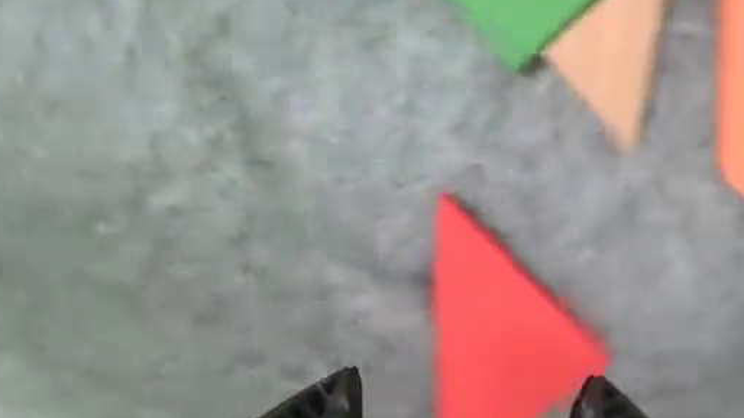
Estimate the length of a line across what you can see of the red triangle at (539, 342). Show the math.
Physical span ≈ 4.9 cm
Endpoints: (435, 341), (600, 343)
Span in the image = √((600 − 435)² + (343 − 341)²) = 165 px
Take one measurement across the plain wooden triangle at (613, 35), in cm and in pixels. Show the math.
Physical span ≈ 2.2 cm
Endpoints: (569, 27), (656, 44)
Span in the image = √((656 − 569)² + (44 − 27)²) = 89 px
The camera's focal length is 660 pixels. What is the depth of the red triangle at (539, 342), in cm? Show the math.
Distance from the camera = focal length × physical span ÷ span in the image = 660 × 4.9 ÷ 165 = 19.6 cm
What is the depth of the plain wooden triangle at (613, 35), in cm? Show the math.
Distance from the camera = focal length × physical span ÷ span in the image = 660 × 2.2 ÷ 89 = 16.3 cm
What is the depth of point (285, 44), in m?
0.161
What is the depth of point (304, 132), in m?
0.170
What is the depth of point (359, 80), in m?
0.165
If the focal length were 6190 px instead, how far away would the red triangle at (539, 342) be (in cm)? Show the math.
Distance from the camera = focal length × physical span ÷ span in the image = 6190 × 4.9 ÷ 165 = 183.8 cm
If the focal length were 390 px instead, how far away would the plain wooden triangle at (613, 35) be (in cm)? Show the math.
Distance from the camera = focal length × physical span ÷ span in the image = 390 × 2.2 ÷ 89 = 9.6 cm
